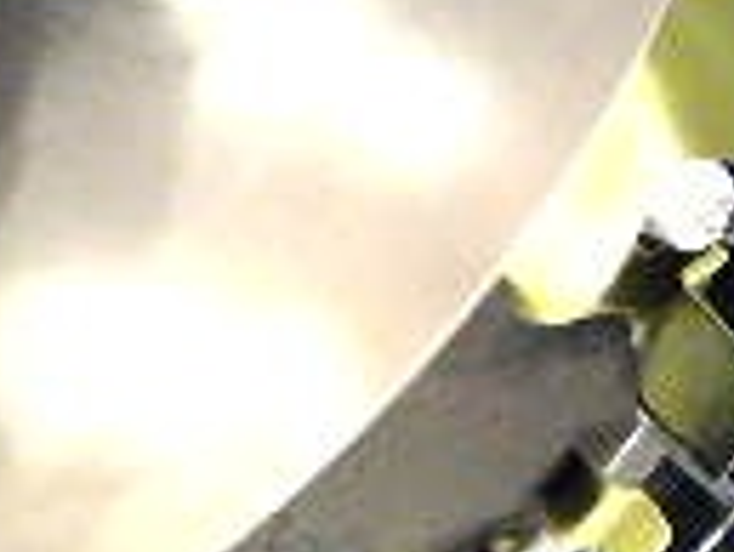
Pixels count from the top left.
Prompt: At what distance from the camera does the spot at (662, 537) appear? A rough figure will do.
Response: From the lens, the spot at (662, 537) is about 1.9 metres away.

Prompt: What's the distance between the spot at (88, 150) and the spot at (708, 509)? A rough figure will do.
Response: The segment joining the spot at (88, 150) and the spot at (708, 509) has a length of 5.0 metres.

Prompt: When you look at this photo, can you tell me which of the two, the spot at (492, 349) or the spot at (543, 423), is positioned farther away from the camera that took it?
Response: In this photo, of the spot at (492, 349) and the spot at (543, 423), the more distant one is the spot at (543, 423).

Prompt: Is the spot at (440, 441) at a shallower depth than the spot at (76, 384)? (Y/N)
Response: N

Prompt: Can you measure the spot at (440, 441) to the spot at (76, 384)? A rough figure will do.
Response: The spot at (76, 384) lies at a distance from the spot at (440, 441) of about 1.6 metres.

